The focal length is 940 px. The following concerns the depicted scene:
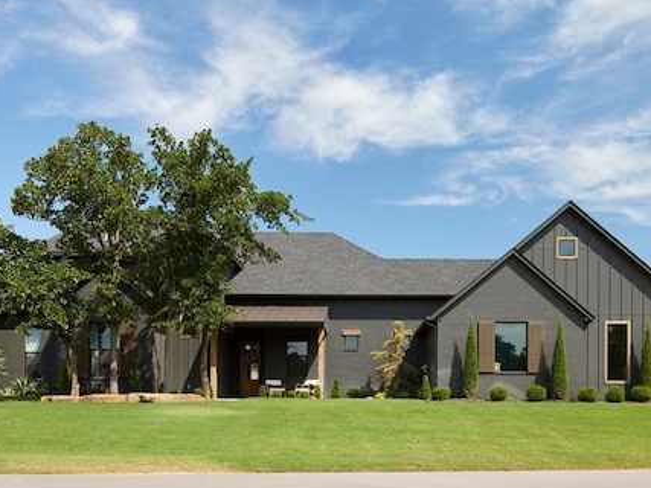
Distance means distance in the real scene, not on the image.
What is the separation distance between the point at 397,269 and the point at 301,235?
15.9ft

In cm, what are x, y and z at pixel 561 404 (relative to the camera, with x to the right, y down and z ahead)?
(723, 492, 2878)

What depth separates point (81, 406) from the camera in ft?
90.1

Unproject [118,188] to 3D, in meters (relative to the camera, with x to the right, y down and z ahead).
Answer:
(-6.57, -1.77, 30.11)

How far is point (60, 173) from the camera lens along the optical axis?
30.7m

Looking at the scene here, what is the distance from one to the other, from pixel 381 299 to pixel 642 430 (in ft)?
50.4

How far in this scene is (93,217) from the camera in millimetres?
31130

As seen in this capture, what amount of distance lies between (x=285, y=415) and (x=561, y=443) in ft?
24.3

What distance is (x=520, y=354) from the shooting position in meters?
32.5

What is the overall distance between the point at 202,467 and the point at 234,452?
5.31 feet

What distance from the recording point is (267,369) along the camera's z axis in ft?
121

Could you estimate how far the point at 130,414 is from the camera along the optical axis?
81.4ft

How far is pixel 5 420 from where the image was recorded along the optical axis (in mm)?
23182

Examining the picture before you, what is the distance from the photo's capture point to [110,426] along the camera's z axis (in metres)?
21.8

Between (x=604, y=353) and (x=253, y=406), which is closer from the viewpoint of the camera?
(x=253, y=406)

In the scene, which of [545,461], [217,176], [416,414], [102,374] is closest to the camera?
[545,461]

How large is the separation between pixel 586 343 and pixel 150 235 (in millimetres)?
15476

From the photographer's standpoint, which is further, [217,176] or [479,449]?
[217,176]

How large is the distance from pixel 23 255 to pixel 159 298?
15.2 feet

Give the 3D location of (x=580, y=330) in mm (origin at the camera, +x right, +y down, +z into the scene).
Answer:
(8842, 2994, 32575)

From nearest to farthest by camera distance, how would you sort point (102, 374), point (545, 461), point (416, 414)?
point (545, 461), point (416, 414), point (102, 374)

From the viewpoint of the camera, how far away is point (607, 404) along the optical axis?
96.8 ft

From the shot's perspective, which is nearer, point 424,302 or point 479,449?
point 479,449
